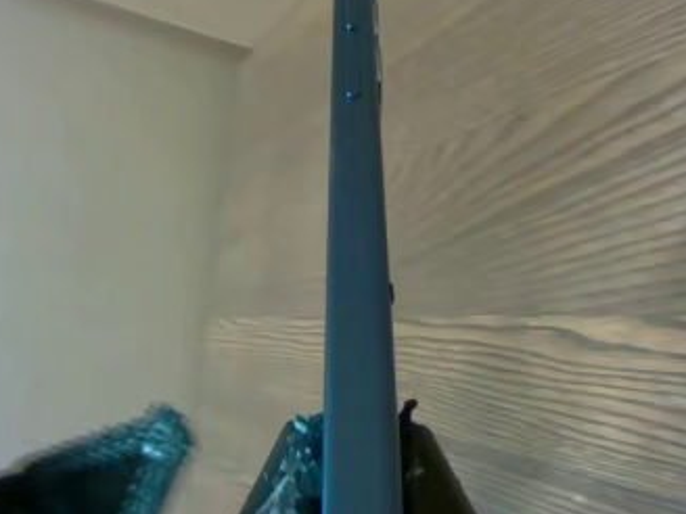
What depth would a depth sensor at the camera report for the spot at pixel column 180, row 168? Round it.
I'd say 101 centimetres.
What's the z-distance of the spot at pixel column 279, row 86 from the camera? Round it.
The camera is 83 centimetres from the spot at pixel column 279, row 86.
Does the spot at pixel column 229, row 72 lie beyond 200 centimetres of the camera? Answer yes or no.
no
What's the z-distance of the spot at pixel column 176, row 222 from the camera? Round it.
About 101 centimetres from the camera.
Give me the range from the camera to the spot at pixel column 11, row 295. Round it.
92 centimetres, roughly.
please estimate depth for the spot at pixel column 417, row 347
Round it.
Around 46 centimetres.
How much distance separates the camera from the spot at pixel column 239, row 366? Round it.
The camera is 82 centimetres from the spot at pixel column 239, row 366.
